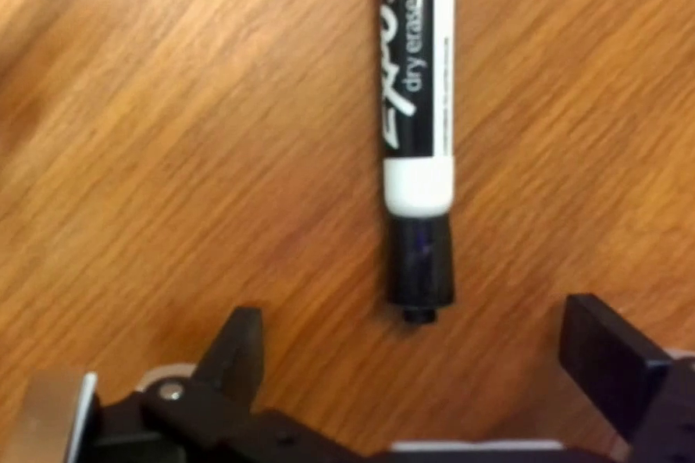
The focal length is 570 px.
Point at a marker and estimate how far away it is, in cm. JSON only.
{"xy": [417, 110], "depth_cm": 14.1}
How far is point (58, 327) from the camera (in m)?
0.15
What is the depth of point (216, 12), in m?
0.14
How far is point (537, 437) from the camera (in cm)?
17.5
